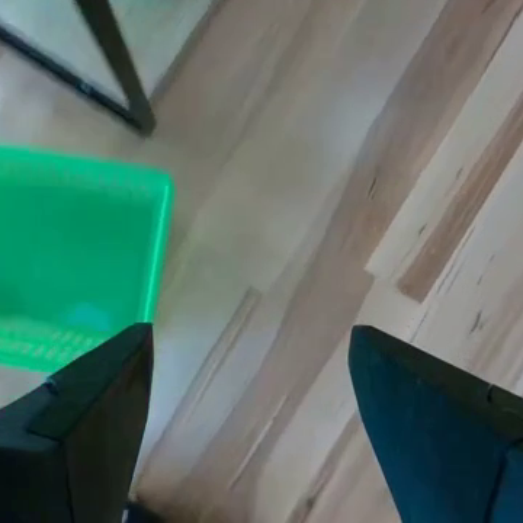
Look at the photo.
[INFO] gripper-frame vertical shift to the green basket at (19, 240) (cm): down 3.1
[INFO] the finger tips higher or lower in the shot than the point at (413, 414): higher
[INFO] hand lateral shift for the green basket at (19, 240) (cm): left 13.7
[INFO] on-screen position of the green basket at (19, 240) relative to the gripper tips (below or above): above
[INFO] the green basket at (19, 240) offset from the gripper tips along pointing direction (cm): 18.9
